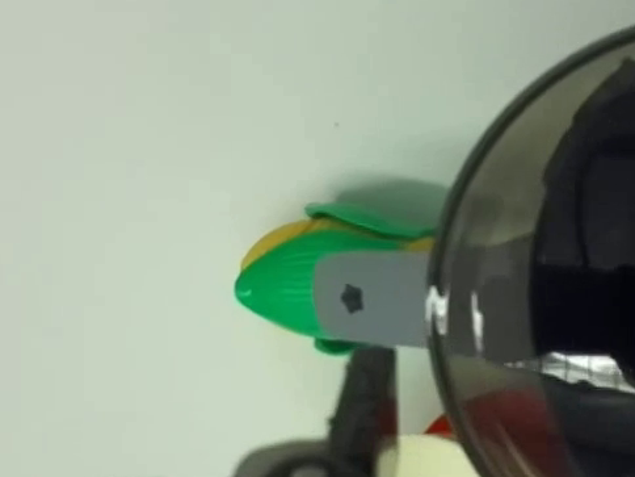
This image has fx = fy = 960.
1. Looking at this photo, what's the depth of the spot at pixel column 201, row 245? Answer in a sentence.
In camera coordinates, the spot at pixel column 201, row 245 has a depth of 386 millimeters.
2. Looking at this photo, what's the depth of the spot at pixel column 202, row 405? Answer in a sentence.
In camera coordinates, the spot at pixel column 202, row 405 has a depth of 397 millimeters.
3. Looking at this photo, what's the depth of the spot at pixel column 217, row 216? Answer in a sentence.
In camera coordinates, the spot at pixel column 217, row 216 has a depth of 378 millimeters.
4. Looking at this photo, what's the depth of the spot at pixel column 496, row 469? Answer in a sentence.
In camera coordinates, the spot at pixel column 496, row 469 has a depth of 184 millimeters.
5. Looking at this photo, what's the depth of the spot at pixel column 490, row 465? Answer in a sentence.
In camera coordinates, the spot at pixel column 490, row 465 has a depth of 184 millimeters.
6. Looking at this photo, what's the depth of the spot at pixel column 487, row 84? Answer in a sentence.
In camera coordinates, the spot at pixel column 487, row 84 has a depth of 297 millimeters.
